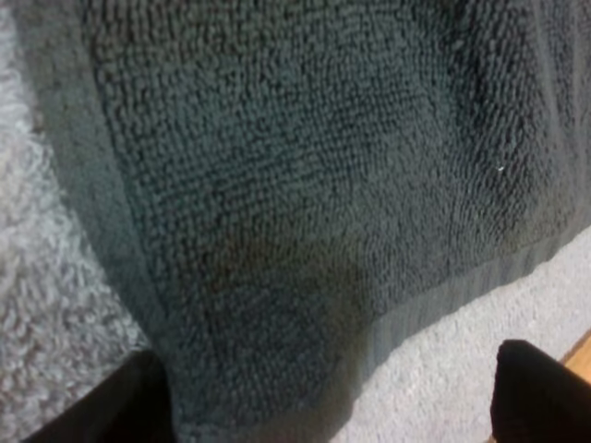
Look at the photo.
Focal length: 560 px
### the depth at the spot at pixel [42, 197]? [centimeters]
8.5 centimeters

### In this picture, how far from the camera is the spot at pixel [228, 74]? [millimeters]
93 millimeters

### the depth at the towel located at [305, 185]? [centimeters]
11.2 centimeters

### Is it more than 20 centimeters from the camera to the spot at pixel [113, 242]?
No

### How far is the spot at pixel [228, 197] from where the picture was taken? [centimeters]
9.9 centimeters

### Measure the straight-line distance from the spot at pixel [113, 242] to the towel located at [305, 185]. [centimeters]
3.9 centimeters

